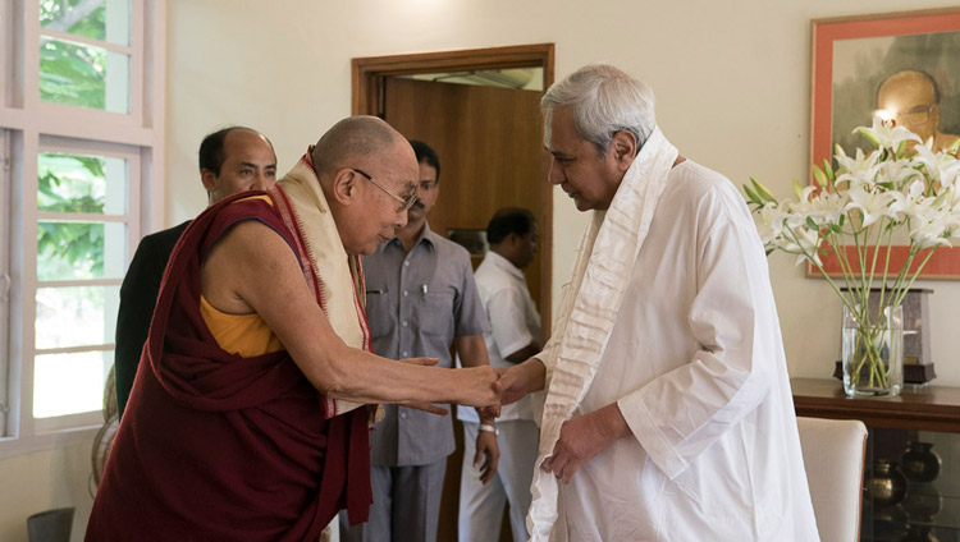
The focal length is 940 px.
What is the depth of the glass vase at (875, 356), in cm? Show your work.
Edges: (887, 306), (886, 396)
Physical size: about 26.4 cm
Size in pixels = sqrt((887 - 886)^2 + (396 - 306)^2) = 90 px
Depth = focal length * physical size / size in pixels = 940 * 26.4 / 90 = 275.7 cm
